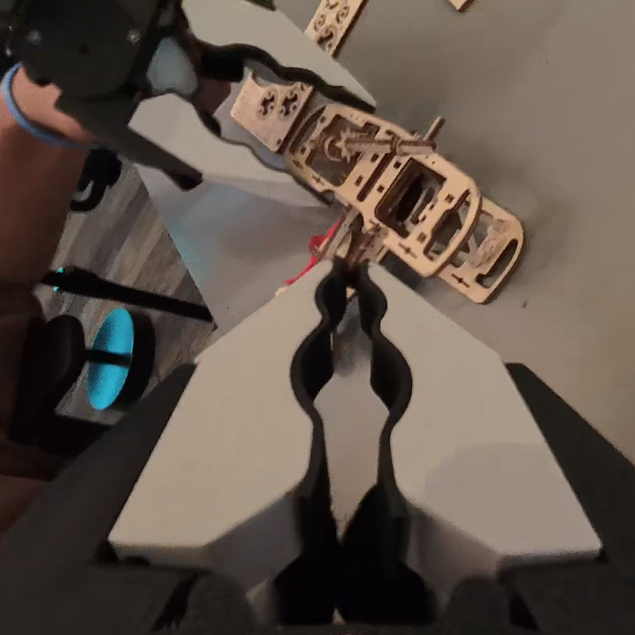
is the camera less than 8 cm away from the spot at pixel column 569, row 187 No
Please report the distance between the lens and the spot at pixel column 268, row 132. ~37.6 cm
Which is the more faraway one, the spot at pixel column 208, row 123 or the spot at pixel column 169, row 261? The spot at pixel column 169, row 261
